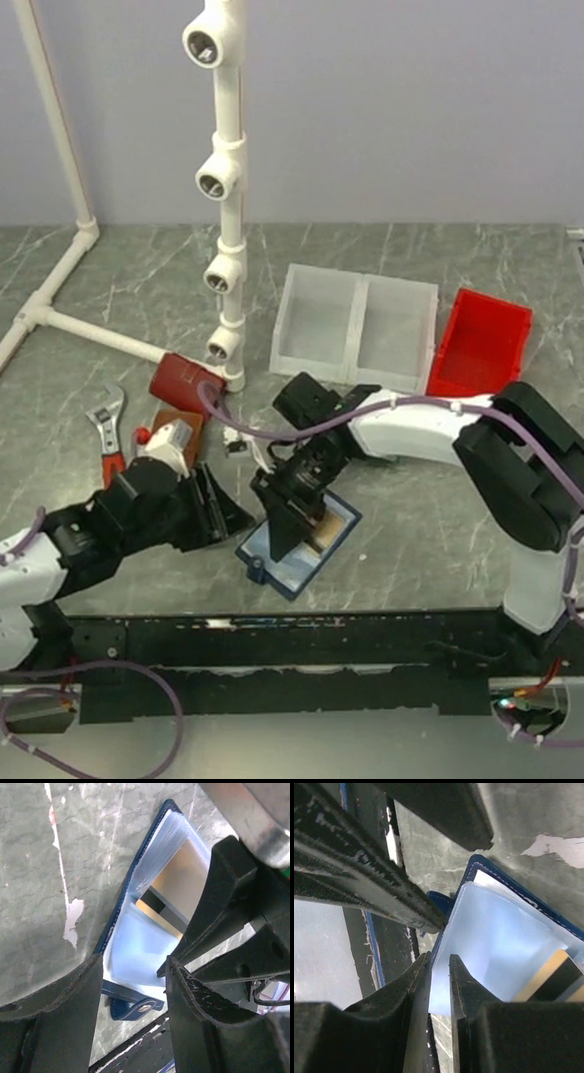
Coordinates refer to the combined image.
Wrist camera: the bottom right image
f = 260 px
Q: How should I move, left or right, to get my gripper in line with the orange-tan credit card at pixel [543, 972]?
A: right
